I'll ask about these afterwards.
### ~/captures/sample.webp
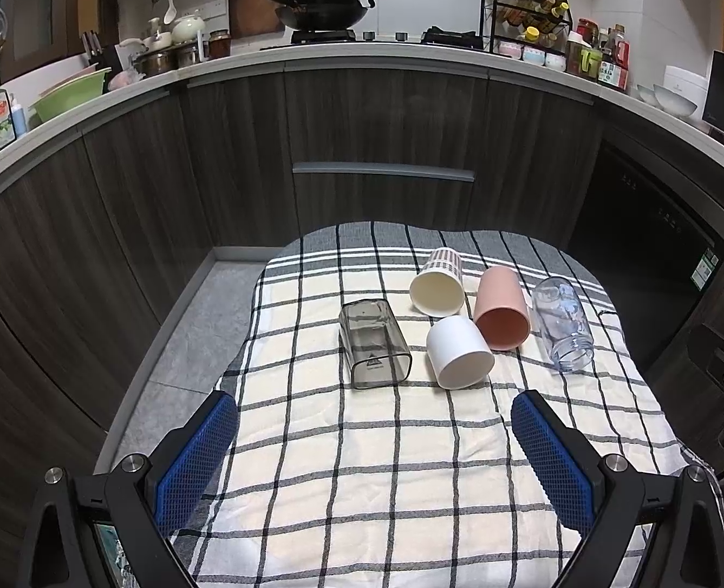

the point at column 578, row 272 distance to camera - 0.521 meters.
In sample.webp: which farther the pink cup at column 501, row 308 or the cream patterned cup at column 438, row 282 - The cream patterned cup.
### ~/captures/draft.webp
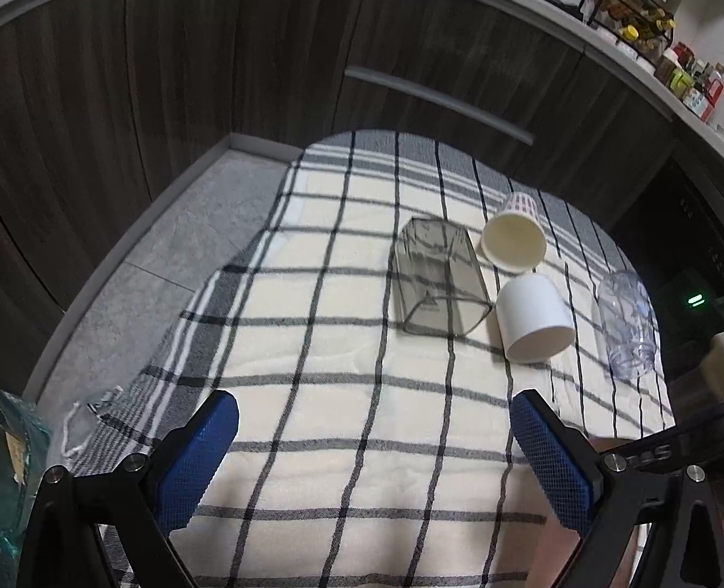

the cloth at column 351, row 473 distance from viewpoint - 0.202 meters.
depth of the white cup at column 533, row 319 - 0.246 meters.
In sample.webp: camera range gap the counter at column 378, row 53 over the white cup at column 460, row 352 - 0.406 meters.
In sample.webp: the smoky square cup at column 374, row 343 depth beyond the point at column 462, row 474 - 0.063 meters.
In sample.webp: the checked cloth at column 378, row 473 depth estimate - 0.292 meters.
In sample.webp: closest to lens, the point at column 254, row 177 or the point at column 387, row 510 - The point at column 387, row 510.
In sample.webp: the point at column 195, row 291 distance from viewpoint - 1.166 meters.
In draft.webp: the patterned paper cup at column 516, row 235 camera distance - 0.323 meters.
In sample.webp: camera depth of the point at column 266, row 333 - 0.428 meters.
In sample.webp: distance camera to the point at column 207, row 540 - 0.227 meters.
